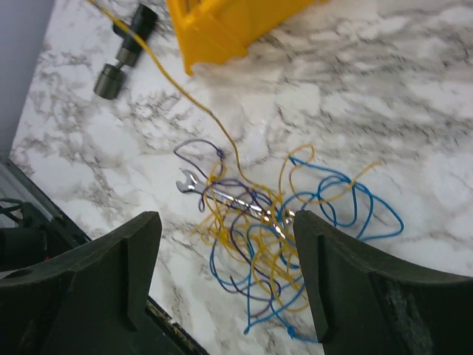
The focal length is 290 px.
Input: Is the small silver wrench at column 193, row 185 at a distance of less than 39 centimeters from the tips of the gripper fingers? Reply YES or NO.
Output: YES
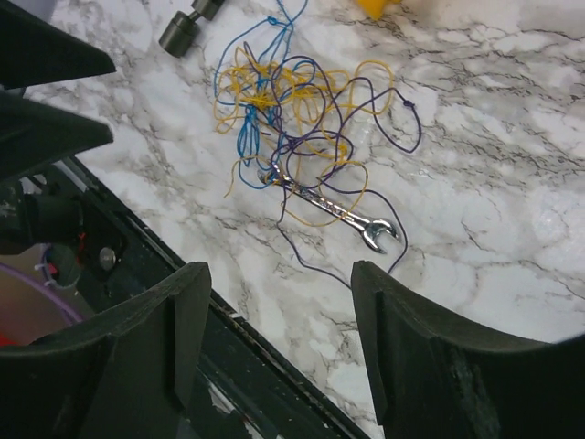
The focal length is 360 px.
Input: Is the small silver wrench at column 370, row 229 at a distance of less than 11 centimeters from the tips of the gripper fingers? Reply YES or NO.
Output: NO
